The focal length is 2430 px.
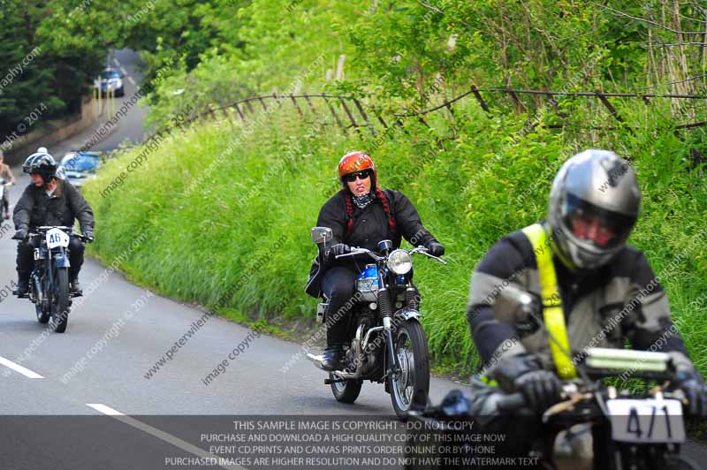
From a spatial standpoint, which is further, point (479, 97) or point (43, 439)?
point (479, 97)

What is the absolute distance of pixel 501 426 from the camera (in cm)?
836

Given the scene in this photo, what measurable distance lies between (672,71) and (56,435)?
10.9 m

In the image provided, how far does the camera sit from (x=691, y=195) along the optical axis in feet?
72.6

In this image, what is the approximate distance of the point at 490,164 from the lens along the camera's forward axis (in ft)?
80.1

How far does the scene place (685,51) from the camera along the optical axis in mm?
25344

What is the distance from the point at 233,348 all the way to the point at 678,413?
61.3 ft

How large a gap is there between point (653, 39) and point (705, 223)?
583 cm

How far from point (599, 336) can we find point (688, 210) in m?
13.2

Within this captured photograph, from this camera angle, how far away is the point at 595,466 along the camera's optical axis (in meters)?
8.19

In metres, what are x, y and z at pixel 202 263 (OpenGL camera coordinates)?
(-2.23, -0.42, -35.91)

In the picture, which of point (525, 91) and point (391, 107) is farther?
point (391, 107)

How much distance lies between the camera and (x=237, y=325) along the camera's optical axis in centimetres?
3066

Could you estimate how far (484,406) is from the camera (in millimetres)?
8359

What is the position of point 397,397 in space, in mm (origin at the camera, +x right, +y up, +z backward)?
(315, -1172, -17469)

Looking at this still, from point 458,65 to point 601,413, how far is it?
25.1 metres

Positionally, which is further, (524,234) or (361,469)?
(361,469)

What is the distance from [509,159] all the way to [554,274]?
15.6 m

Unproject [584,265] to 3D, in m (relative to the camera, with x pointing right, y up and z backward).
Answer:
(0.79, -0.10, -8.31)

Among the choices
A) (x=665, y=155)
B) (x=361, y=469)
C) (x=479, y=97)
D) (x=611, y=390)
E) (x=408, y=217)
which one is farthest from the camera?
(x=479, y=97)

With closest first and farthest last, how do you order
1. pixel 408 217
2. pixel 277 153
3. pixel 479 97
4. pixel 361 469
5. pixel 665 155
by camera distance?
pixel 361 469 < pixel 408 217 < pixel 665 155 < pixel 479 97 < pixel 277 153

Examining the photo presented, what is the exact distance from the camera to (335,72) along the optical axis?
180ft

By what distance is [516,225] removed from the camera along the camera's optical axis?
79.9 feet
